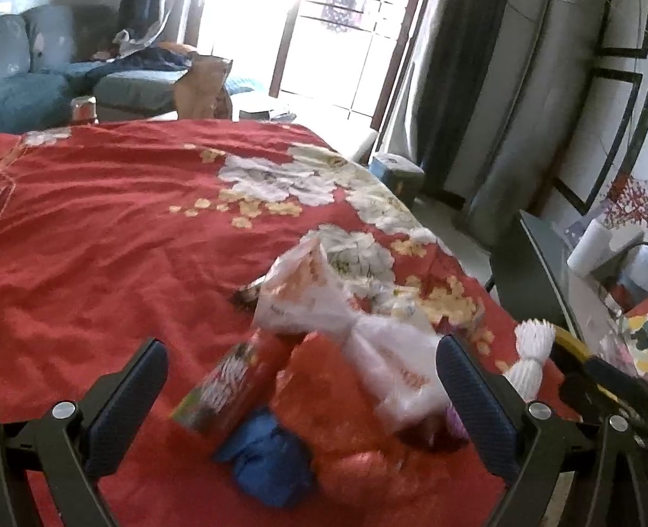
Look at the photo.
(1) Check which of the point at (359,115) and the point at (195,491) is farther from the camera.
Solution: the point at (359,115)
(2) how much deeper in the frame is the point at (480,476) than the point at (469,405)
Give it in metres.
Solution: 0.101m
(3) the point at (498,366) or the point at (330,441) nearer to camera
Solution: the point at (330,441)
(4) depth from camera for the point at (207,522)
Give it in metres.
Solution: 0.130m
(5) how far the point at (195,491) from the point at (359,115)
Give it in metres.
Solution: 2.449m
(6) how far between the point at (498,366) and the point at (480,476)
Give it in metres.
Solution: 0.121m
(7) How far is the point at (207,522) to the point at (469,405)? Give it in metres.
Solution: 0.150m
